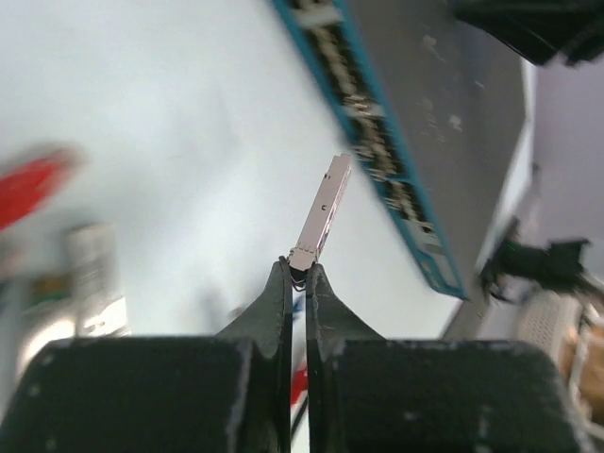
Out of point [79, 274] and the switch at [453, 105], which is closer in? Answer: point [79, 274]
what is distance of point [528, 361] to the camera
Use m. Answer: approximately 0.034 meters
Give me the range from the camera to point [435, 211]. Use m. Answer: approximately 0.313 meters
